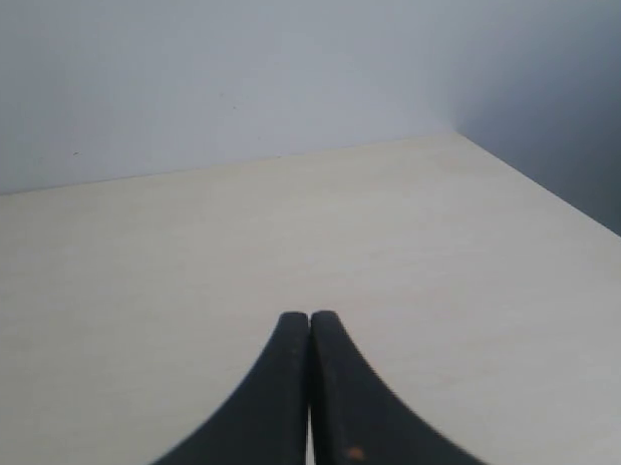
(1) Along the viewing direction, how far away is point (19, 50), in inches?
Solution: 21.7 inches.
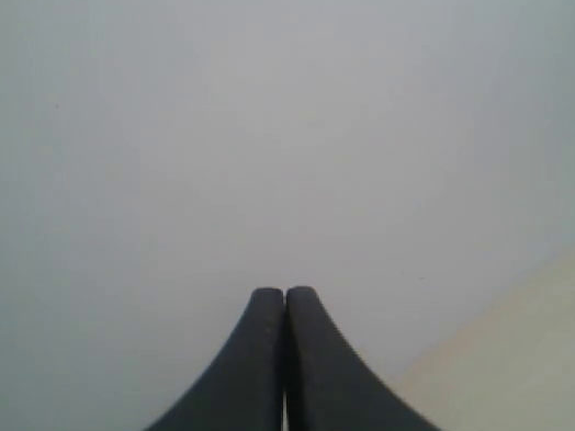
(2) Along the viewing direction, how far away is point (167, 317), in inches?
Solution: 22.6 inches.
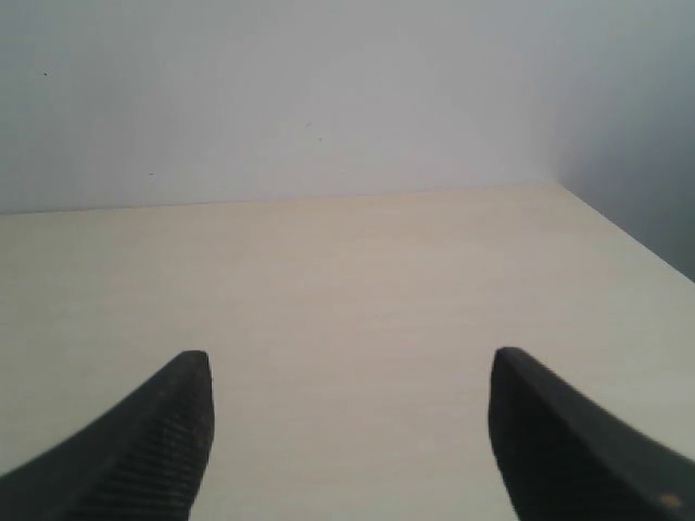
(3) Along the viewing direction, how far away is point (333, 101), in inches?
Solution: 25.1 inches.
